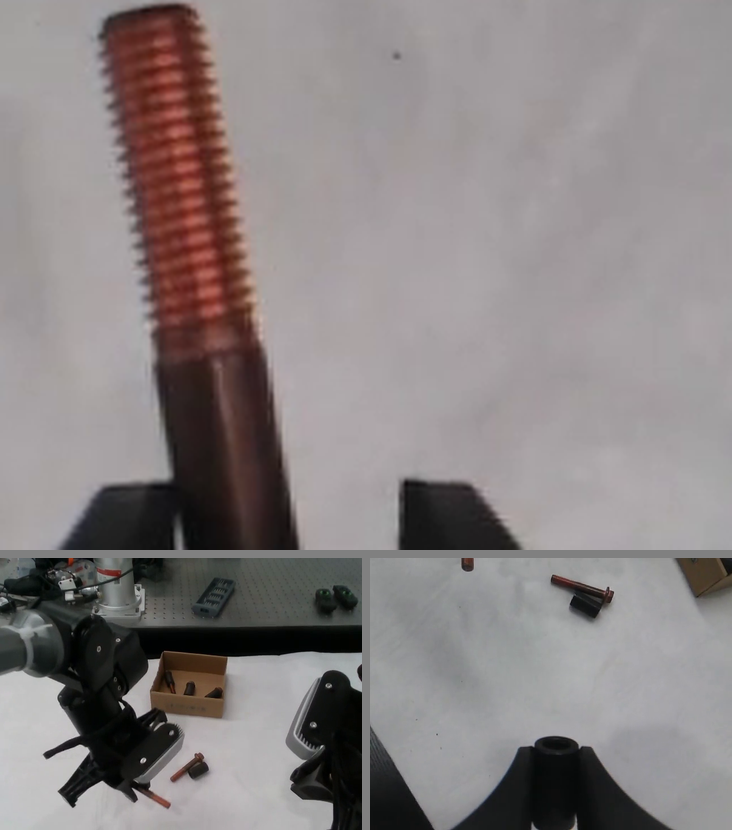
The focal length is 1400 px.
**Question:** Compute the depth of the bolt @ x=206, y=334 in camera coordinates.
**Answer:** About 10.8cm

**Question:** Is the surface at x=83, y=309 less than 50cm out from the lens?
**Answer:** Yes

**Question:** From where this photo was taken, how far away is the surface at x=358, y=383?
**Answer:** About 21.3cm

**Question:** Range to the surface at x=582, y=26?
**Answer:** About 20.6cm

